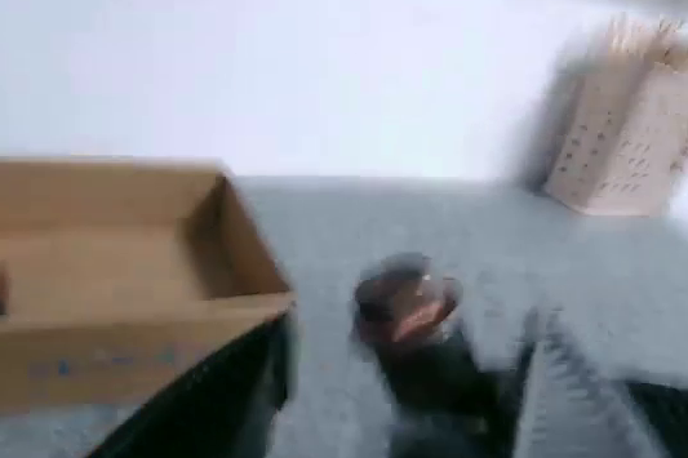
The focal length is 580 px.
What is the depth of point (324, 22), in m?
0.49
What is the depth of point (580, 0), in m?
0.56
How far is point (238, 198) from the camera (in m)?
0.42
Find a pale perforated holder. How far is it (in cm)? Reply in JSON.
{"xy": [627, 121], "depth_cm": 58.3}
